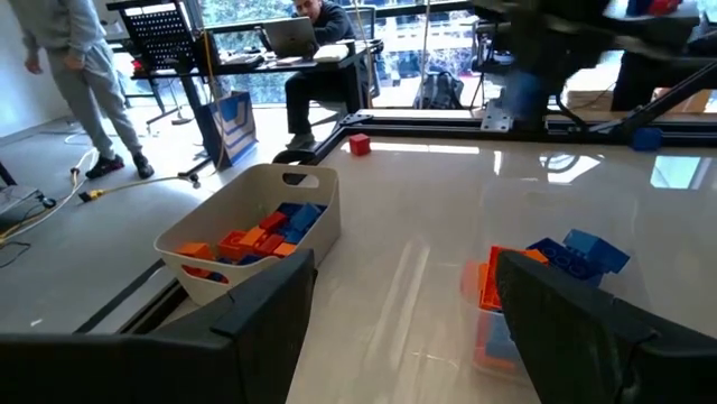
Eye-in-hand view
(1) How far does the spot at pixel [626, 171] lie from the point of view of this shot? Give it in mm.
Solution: Around 535 mm.
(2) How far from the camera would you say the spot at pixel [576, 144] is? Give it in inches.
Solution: I'd estimate 24.7 in.
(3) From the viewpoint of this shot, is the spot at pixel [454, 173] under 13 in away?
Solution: no
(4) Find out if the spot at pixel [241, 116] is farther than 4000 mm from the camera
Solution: no
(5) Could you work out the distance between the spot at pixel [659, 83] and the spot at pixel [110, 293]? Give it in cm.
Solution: roughly 223.3 cm
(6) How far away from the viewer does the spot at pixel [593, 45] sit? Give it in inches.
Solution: It's 11.4 in away.
